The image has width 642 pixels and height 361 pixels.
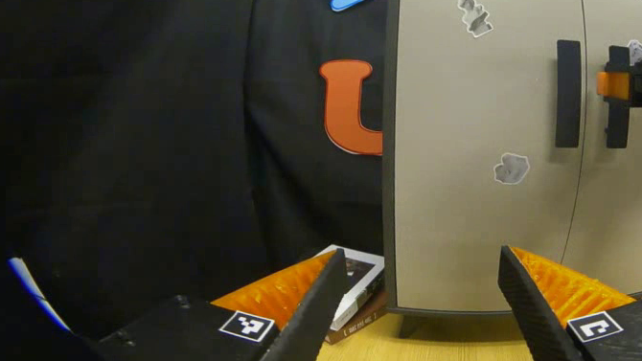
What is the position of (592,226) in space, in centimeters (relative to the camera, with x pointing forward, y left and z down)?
(29.2, -34.9, 9.6)

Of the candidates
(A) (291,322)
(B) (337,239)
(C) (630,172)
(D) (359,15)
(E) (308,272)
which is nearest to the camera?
(A) (291,322)

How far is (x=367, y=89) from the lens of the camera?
2.588 ft

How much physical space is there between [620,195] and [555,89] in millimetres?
197

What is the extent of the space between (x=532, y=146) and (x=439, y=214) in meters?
0.155

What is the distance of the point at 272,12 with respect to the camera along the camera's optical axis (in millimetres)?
796

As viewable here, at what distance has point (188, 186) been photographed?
0.735 m

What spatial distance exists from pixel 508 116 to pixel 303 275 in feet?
1.012

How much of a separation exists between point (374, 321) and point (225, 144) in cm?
60.4

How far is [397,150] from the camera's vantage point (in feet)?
1.211

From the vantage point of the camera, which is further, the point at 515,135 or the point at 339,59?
the point at 339,59

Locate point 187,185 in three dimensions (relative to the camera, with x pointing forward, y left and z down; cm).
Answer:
(73.1, 34.4, 3.0)

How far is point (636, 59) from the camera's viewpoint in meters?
0.193

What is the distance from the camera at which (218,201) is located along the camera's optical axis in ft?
2.717

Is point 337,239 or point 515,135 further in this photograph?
point 337,239

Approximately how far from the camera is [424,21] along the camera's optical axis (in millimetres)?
305

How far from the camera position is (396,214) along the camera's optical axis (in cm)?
39.8

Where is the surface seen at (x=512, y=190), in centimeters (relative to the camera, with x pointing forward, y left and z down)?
(32.5, -23.1, 2.2)

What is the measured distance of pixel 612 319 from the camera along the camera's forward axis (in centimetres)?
5.1

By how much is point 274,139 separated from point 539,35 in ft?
2.500

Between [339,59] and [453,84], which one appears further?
[339,59]

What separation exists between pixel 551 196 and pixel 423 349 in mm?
381

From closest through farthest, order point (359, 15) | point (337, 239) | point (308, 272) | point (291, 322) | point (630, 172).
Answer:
point (291, 322) < point (308, 272) < point (630, 172) < point (359, 15) < point (337, 239)
